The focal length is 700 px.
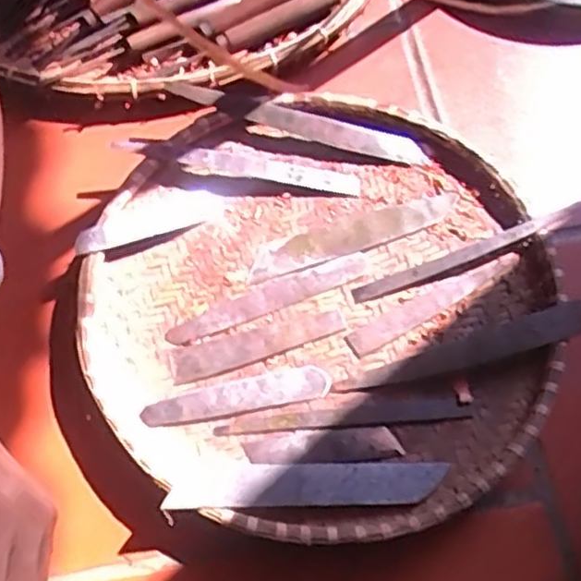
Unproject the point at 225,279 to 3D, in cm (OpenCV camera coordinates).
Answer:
(-4.9, -0.8, 52.6)

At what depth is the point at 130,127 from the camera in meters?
0.574

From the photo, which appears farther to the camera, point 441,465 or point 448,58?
point 448,58

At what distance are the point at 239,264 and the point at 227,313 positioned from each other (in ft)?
0.134

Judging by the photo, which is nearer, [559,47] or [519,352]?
[519,352]

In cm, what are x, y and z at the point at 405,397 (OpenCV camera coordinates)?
(8.1, 7.6, 49.9)

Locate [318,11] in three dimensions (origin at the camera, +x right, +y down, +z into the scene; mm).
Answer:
(23, -233, 583)

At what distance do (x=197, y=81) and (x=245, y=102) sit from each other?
51 mm

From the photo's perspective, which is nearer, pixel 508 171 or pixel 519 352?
pixel 519 352

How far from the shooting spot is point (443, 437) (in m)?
0.489

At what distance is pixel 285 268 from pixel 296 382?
0.088 m

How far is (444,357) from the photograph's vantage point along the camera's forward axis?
1.654ft

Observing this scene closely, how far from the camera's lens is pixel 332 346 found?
51.0cm

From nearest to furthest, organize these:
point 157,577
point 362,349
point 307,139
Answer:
point 157,577, point 362,349, point 307,139

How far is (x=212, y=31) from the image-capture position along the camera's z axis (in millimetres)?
576

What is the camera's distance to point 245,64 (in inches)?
22.85

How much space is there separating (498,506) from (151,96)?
0.400 m

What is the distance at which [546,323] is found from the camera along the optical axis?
1.644 ft

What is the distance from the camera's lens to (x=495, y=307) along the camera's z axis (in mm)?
521

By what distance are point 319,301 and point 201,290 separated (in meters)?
0.088

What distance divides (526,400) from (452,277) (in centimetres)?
10.2

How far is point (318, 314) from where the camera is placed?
517 millimetres

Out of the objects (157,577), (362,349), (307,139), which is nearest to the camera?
(157,577)
